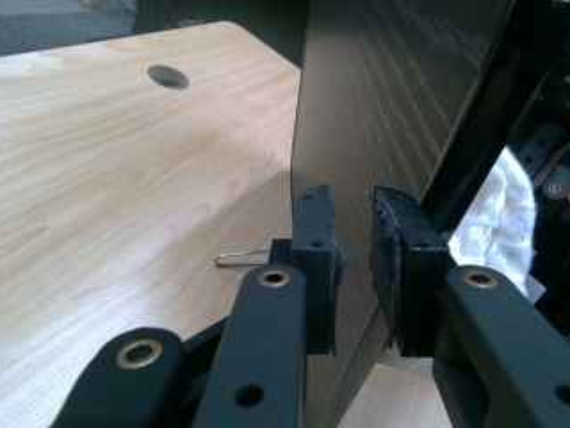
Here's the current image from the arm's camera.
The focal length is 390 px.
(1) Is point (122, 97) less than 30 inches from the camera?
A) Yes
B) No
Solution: A) Yes
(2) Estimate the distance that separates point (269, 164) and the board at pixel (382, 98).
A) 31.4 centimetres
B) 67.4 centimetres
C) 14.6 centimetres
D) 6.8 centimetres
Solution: A) 31.4 centimetres
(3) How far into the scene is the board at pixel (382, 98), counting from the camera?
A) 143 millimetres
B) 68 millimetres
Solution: A) 143 millimetres
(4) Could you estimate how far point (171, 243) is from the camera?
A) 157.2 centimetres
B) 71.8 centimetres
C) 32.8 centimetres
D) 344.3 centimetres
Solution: C) 32.8 centimetres
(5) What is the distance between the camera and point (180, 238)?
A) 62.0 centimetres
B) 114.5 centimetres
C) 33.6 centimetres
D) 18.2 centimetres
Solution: C) 33.6 centimetres
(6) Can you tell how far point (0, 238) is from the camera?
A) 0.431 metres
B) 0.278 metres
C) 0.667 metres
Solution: B) 0.278 metres
